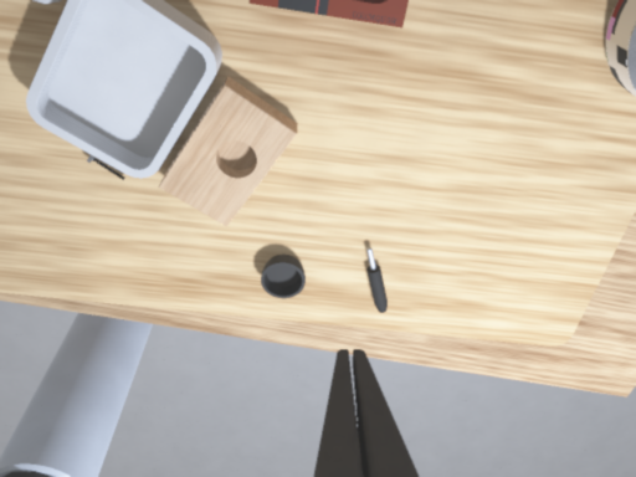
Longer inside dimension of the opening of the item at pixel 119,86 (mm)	83
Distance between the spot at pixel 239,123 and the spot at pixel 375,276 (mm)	143
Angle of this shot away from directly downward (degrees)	33
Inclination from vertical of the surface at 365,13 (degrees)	90
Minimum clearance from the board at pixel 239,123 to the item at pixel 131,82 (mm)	6
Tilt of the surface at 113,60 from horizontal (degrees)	0
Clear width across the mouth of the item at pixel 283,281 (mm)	27
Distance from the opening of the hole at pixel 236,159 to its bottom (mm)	11
